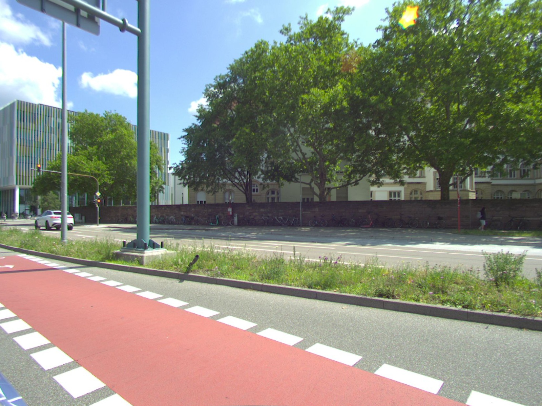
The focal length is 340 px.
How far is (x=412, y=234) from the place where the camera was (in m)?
21.0

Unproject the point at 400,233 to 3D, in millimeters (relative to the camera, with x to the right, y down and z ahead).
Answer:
(8364, 1909, 22266)

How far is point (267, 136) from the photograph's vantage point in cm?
2555

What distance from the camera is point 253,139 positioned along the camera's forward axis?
26365 mm

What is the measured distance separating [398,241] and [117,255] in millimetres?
14987

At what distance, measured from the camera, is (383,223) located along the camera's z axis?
2761cm

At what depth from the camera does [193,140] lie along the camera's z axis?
30.7m

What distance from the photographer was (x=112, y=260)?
859cm

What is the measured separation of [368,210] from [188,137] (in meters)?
17.2

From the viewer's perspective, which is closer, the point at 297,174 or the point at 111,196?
the point at 297,174

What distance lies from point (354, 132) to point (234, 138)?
1056 centimetres

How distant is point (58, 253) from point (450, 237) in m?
18.5

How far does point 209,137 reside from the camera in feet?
101

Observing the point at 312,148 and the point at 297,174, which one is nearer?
the point at 297,174

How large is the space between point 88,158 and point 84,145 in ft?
24.5

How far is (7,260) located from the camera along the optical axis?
9757mm

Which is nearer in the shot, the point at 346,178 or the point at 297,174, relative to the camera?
the point at 297,174

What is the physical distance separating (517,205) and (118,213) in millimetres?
42289

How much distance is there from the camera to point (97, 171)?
41.3 meters

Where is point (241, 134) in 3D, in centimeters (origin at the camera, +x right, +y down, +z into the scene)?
(-234, -518, 2623)

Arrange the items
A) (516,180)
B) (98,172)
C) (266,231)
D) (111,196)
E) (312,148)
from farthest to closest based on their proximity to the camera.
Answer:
1. (516,180)
2. (111,196)
3. (98,172)
4. (312,148)
5. (266,231)

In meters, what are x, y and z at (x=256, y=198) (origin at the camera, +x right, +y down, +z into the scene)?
(-2.28, -0.67, 54.30)

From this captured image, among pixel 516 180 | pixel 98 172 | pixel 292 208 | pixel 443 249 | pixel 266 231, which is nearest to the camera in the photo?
pixel 443 249
